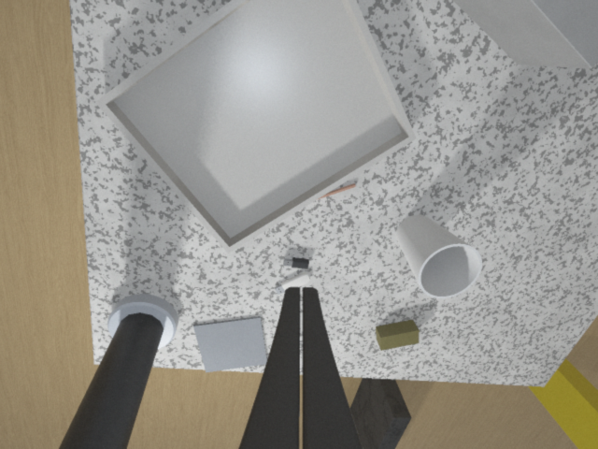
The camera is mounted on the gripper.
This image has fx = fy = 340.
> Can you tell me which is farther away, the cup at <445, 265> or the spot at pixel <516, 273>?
spot at pixel <516, 273>
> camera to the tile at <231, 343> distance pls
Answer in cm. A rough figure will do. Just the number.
52
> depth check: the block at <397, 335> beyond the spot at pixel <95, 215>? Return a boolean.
True
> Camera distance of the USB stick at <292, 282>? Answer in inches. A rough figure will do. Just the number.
19
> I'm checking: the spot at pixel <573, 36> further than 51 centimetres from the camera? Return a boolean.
False
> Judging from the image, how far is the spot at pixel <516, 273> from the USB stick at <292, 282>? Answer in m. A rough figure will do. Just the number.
0.35
